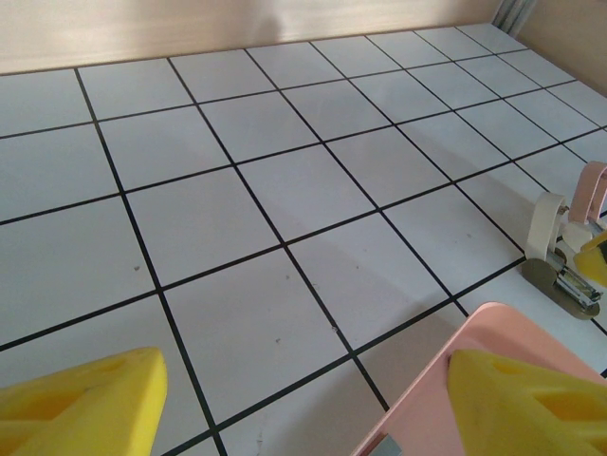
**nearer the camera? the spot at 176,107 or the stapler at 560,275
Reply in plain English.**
When the spot at 176,107 and the stapler at 560,275 are compared by distance to the camera, the closer is the stapler at 560,275.

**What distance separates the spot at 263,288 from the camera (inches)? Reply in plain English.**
From where the picture was taken, the spot at 263,288 is about 10.9 in away.

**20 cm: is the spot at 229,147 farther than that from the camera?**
yes

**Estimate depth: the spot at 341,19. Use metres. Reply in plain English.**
In camera coordinates, the spot at 341,19 has a depth of 0.538 m.

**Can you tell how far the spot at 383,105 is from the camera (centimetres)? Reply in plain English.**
Along the camera's viewing axis, the spot at 383,105 is 45.5 cm out.

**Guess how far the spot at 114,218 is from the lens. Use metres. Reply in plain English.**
The distance from the camera to the spot at 114,218 is 0.294 m.

